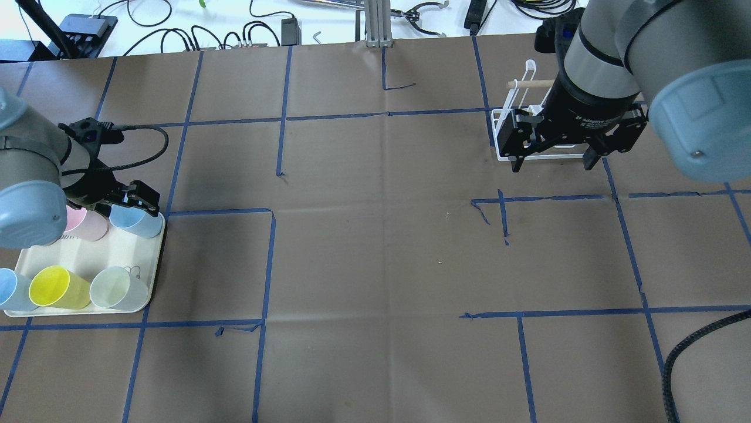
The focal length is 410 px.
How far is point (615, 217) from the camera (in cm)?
84.2
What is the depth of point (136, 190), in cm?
66.5
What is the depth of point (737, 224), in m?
0.829
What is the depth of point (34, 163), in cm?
47.4
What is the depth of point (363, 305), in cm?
79.7
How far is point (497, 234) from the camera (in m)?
0.842
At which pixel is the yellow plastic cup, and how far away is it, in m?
(53, 286), 0.807 m
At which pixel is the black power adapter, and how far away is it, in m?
(290, 31), 1.208 m
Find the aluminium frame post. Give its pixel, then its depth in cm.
(378, 32), 102.7 cm
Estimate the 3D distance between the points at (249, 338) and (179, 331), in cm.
14.1
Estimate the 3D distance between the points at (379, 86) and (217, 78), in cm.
42.1
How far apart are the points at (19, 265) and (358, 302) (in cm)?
72.7
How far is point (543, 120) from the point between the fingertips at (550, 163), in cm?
10.5
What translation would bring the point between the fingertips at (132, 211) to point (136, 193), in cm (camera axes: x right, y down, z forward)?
6.4, -2.8, -9.7
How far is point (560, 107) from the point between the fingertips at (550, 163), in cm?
14.7
